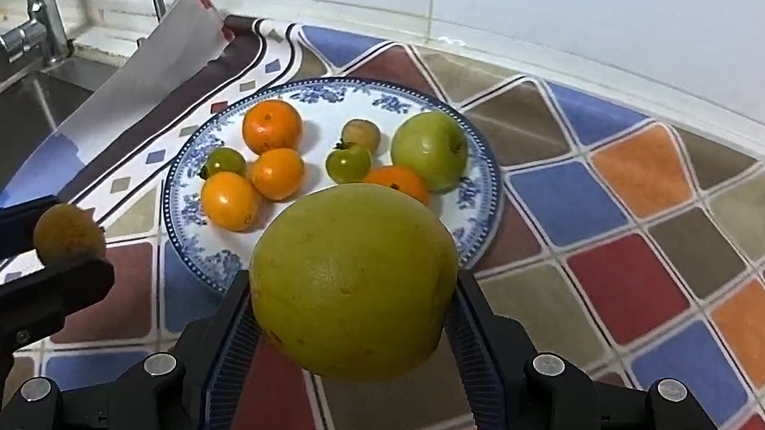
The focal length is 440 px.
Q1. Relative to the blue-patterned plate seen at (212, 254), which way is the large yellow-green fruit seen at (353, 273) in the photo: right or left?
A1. right

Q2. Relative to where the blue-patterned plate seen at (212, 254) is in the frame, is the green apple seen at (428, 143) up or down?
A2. up

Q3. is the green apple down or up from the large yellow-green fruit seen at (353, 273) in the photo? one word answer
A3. up

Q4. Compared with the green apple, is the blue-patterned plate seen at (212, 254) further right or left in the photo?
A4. left

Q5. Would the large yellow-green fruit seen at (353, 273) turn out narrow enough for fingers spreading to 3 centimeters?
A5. no

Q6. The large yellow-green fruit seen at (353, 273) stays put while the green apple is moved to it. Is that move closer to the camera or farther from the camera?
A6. closer

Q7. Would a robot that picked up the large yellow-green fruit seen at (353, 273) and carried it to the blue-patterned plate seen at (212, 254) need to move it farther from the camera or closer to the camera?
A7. farther

